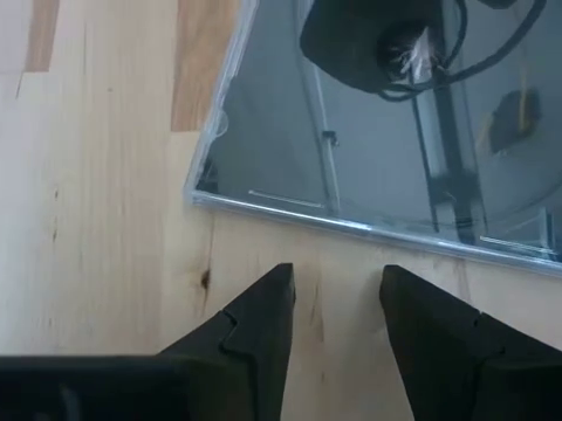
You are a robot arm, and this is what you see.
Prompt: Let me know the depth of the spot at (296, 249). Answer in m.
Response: Approx. 0.110 metres.

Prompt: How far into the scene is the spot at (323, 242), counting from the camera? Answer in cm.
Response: Approx. 11.0 centimetres.

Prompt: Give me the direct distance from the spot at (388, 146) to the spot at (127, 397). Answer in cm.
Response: Approx. 10.0 centimetres.

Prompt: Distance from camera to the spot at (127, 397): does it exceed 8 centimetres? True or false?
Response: False.

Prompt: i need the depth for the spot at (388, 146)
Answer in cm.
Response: Approx. 11.7 centimetres.

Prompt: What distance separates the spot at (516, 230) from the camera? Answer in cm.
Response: Approx. 10.8 centimetres.

